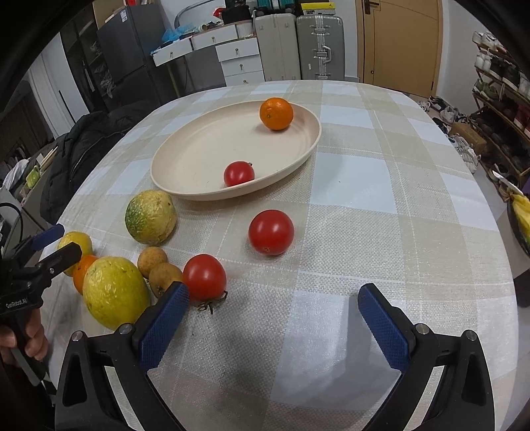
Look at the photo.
The green-yellow fruit at x=151, y=213 lies at roughly 13.4 cm from the camera.
The breadth of the red tomato at x=271, y=231 is about 2.9 cm.
Going straight from the red tomato at x=271, y=231 to the green-yellow fruit at x=151, y=213 covers 9.3 cm.
The photo places the red tomato at x=271, y=231 at a depth of 12.4 cm.
